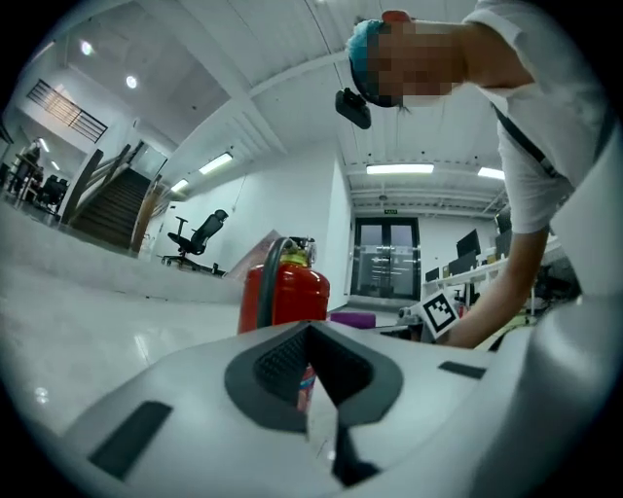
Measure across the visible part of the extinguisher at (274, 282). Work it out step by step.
Actual size ≈ 10.1 cm
Opposite edges: (244, 288), (322, 275)
Size in the image = √((322 − 244)² + (288 − 275)²) = 79 px
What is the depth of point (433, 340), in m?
0.16
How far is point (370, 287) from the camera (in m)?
3.67
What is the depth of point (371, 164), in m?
2.15
